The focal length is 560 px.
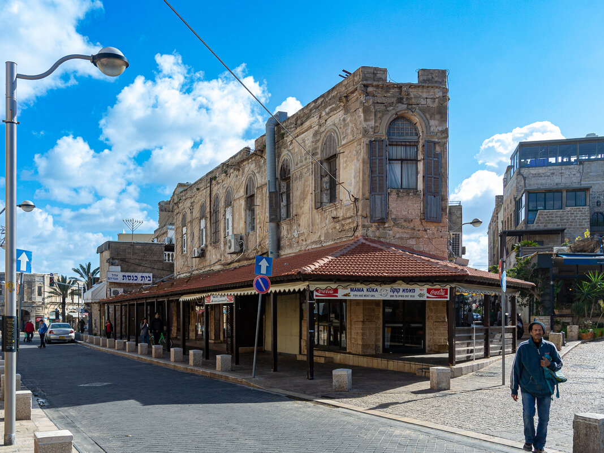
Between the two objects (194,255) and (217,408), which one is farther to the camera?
(194,255)

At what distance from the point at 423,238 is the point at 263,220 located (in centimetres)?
854

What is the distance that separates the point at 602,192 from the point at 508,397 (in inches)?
1646

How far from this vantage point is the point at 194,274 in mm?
33785

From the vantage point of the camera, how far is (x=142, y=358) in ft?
72.8

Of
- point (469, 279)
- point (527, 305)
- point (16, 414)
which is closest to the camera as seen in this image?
point (16, 414)

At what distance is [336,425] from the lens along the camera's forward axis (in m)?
8.78

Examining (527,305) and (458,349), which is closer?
(458,349)

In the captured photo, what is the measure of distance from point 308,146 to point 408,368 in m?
9.58

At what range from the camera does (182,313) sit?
72.9 ft

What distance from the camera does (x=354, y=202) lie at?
1826cm

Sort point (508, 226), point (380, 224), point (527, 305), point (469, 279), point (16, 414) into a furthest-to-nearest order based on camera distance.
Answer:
point (508, 226)
point (527, 305)
point (380, 224)
point (469, 279)
point (16, 414)

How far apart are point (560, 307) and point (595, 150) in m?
28.8

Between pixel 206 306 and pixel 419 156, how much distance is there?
352 inches

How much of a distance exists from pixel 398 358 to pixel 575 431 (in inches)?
369

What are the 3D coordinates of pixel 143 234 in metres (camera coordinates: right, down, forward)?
(-17.00, 0.91, 60.60)

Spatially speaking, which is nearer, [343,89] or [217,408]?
[217,408]

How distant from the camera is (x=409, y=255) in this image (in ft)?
52.6

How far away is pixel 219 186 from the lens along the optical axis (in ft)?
99.5

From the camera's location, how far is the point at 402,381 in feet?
44.4

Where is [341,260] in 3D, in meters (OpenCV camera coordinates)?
(1.06, 0.91, 15.17)

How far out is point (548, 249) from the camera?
1244 inches

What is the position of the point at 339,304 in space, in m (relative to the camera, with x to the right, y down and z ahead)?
(1.24, 2.61, 18.83)
